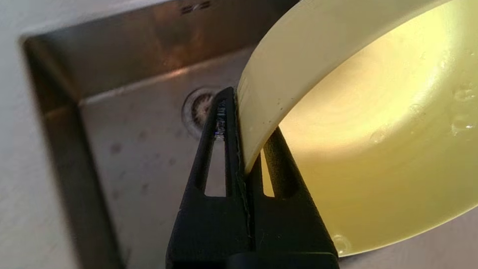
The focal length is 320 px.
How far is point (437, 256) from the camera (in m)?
0.373
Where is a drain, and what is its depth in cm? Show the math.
Location: (197, 103)
Opposite edges: (187, 130), (205, 87)
Span in the image = √((205 - 187)² + (130 - 87)²) = 47 px
Actual span ≈ 9.4 cm
Distance from the camera = focal length · actual span / span in the image = 320 · 9.4 / 47 = 64.0 cm
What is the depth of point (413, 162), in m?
0.161
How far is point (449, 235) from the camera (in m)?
0.385
